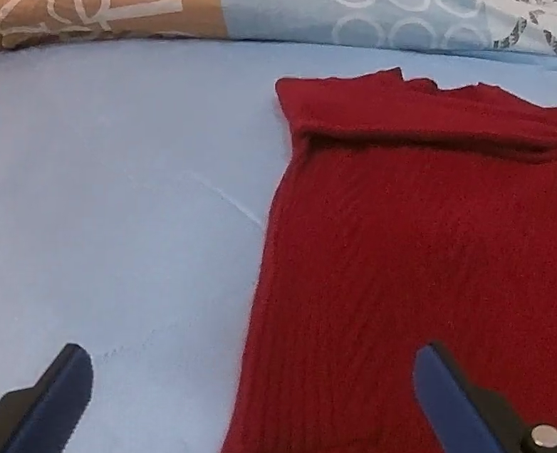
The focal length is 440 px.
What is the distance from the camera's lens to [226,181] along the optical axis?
1.248 feet

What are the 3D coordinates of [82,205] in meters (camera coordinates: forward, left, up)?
(0.345, 0.165, 0.018)

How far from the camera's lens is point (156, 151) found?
1.385 feet

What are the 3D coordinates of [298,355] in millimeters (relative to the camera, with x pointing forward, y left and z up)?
(223, -11, -67)

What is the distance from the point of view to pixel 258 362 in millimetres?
218

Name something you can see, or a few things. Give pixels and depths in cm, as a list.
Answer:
- light blue bedspread (36, 216): 33.3 cm
- dark red knitted sweater (457, 266): 28.5 cm

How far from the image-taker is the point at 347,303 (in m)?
0.257

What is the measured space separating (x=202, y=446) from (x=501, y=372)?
0.166 metres

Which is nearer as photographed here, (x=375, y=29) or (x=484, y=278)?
(x=484, y=278)

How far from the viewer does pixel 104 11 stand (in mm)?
714

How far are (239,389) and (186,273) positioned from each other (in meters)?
0.107

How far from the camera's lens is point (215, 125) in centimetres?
46.9

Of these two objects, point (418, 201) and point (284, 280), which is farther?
point (418, 201)

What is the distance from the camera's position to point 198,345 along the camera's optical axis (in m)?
0.242

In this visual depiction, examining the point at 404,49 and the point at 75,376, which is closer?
the point at 75,376

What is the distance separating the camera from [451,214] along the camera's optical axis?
33.2cm

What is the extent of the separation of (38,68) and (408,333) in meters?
0.748

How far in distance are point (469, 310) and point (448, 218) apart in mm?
95
